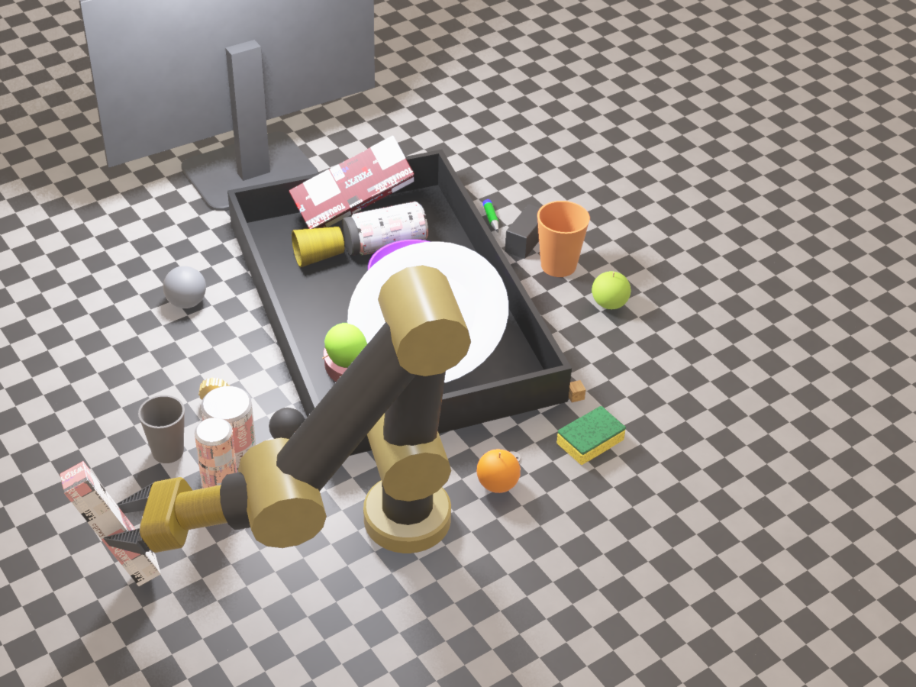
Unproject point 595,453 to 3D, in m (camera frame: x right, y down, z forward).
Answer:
(0.209, 0.167, 2.201)

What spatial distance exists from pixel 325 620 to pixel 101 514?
0.335 meters

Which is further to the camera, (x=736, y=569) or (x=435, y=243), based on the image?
(x=435, y=243)

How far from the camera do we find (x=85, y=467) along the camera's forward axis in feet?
6.219

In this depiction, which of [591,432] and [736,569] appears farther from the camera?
[591,432]

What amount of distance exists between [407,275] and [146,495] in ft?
1.546

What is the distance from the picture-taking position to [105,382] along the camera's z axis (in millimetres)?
2296

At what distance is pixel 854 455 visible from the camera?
2.229m

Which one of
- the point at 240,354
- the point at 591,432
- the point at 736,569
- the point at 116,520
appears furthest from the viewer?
the point at 240,354

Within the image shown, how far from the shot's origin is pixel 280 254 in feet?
8.297

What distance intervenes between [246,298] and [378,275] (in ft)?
0.793

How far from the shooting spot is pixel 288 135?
9.099ft

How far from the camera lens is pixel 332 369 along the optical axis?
2.295 meters

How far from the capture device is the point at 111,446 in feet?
7.211

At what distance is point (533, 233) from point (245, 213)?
51.3 cm

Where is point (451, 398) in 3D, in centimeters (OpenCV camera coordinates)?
(-1.0, 8.3, 219.0)

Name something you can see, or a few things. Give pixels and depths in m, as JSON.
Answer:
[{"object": "block", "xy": [523, 233], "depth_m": 2.518}, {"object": "ball", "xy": [285, 423], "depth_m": 2.172}]

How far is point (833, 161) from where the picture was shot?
2.781m
